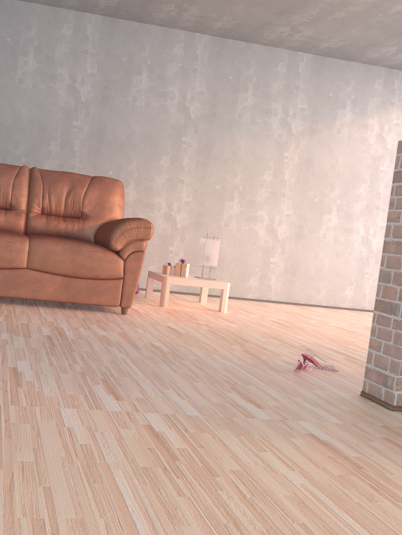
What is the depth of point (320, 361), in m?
3.037
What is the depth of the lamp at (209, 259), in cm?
508.8
